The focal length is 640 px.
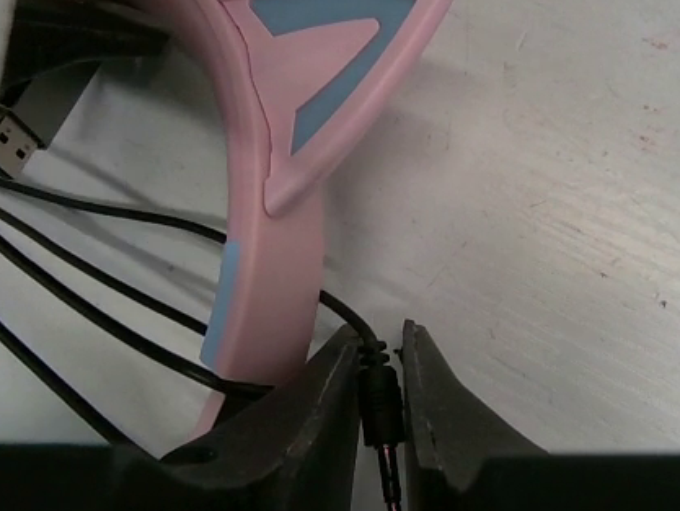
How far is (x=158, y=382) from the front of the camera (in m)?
0.174

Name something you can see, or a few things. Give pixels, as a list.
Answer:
- cable plug [375,405]

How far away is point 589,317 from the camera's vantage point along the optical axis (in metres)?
0.136

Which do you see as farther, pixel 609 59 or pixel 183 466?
pixel 609 59

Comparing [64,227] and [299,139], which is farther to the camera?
[64,227]

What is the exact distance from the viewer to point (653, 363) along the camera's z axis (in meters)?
0.130

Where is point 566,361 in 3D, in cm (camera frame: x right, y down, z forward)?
(5.0, 2.3, 13.7)

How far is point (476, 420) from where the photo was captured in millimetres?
88

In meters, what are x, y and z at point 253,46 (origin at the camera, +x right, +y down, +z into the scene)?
(-0.017, -0.042, 0.132)

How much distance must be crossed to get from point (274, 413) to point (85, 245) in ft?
0.375

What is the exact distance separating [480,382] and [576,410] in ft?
0.072

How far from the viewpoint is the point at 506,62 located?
14.7cm

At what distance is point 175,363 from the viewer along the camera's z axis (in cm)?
16.9

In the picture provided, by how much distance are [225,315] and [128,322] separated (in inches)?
2.72

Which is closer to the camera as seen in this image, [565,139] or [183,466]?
[183,466]

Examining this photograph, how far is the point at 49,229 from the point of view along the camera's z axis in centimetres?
19.2

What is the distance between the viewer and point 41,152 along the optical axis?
19.5 centimetres

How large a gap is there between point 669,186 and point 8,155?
0.170 m
